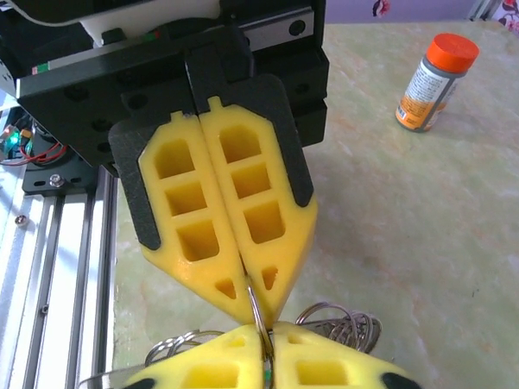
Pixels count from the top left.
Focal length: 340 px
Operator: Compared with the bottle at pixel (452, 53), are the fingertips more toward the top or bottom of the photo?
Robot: bottom
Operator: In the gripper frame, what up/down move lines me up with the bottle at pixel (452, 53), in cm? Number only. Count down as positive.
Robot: -7.3
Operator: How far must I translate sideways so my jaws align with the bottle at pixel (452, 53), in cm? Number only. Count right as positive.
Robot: 20.4
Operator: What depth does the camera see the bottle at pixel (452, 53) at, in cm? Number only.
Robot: 36.0
